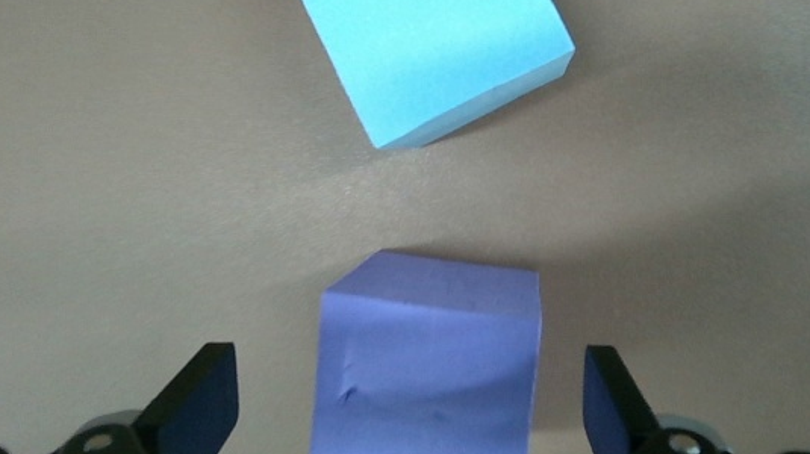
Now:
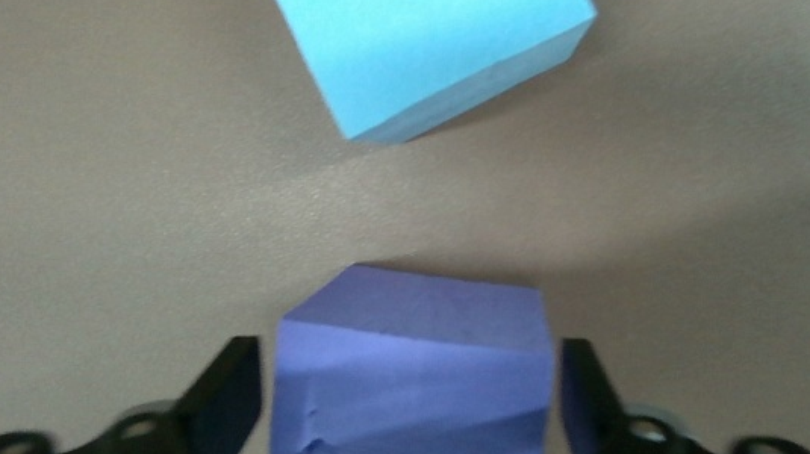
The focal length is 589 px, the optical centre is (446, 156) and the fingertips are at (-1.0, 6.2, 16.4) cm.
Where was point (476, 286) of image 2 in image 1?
[483, 268]
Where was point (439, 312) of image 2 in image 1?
[452, 288]
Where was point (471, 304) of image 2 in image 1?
[479, 282]
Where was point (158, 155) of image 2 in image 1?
[213, 157]
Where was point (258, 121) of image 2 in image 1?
[298, 128]
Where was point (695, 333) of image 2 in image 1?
[673, 310]
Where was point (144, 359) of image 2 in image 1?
[203, 331]
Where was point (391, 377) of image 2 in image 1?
[412, 337]
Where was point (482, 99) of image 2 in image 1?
[488, 110]
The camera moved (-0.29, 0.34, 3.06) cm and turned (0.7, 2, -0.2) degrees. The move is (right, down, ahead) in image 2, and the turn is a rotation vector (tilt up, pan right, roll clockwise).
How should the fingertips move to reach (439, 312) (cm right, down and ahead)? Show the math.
Same point in image 1: (452, 288)
Lens distortion: small
Without the rotation = (452, 288) rotated by (-0.7, -2, 0.2) degrees = (431, 296)
Parallax in y = 296 - 312 = -16 px
Pixels from centre = 296 - 156 = 140 px
Depth = (focal length * move down - pixels from centre * move ahead) / parallax = (589 * 0.34 - 140 * 3.06) / (-16) = (200.26 - 428.4) / (-16) = -228.14 / (-16) = 14.3 cm
Right of the camera = (x - centre x) * depth / focal length = (439 - 446) * 14.3 / 589 = -0.2 cm
Down from the camera = (y - centre y) * depth / focal length = (312 - 156) * 14.3 / 589 = 3.8 cm
From the fingertips = (right, down, depth) - fingertips = (-0.2, 3.8, 14.3) - (-1.0, 6.2, 16.4) = (0.8, -2.4, -2.1) cm
Would the fingertips close on that exact spot? no
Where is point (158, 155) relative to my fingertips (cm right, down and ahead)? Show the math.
Same point in image 1: (213, 157)
Lens distortion: small
Without the rotation = (213, 157) rotated by (-0.7, -2, 0.2) degrees = (189, 163)
Parallax in x = 189 - 158 = 31 px
Pixels from centre = 189 - 446 = -257 px
Depth = (focal length * move right - pixels from centre * move ahead) / parallax = (589 * (-0.29) - (-257) * 3.06) / 31 = (-170.81 - (-786.42)) / 31 = 615.61 / 31 = 19.9 cm
Right of the camera = (x - centre x) * depth / focal length = (158 - 446) * 19.9 / 589 = -9.7 cm
Down from the camera = (y - centre y) * depth / focal length = (155 - 156) * 19.9 / 589 = 0.0 cm
From the fingertips = (right, down, depth) - fingertips = (-9.7, 0.0, 19.9) - (-1.0, 6.2, 16.4) = (-8.7, -6.2, 3.5) cm
Would the fingertips close on that exact spot? no
